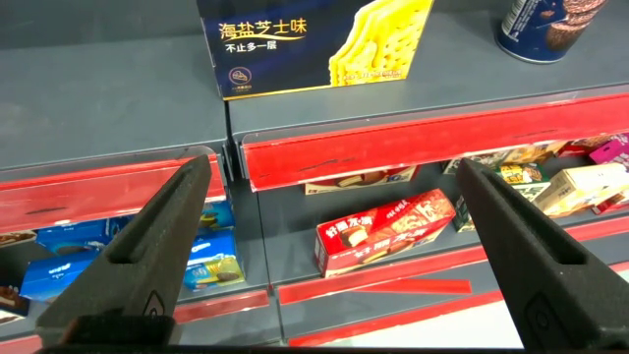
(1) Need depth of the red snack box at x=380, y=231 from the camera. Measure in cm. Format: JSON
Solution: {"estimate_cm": 48.3}
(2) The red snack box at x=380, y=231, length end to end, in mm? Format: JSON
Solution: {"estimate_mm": 233}
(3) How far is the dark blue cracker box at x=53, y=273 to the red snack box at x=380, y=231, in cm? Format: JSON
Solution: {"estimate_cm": 45.1}
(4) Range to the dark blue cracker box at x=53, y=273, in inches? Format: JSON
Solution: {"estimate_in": 16.4}
